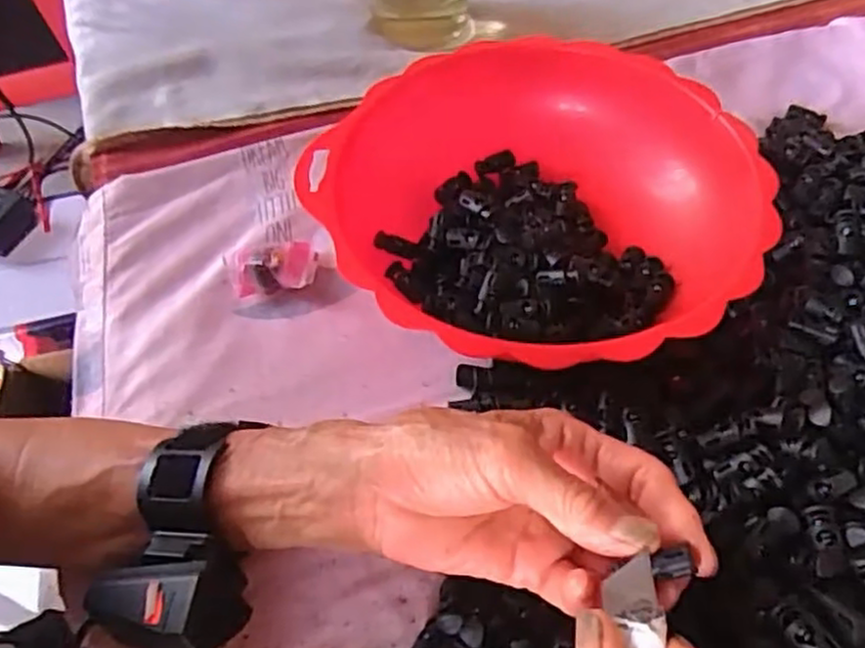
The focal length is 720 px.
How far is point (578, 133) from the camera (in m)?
0.39
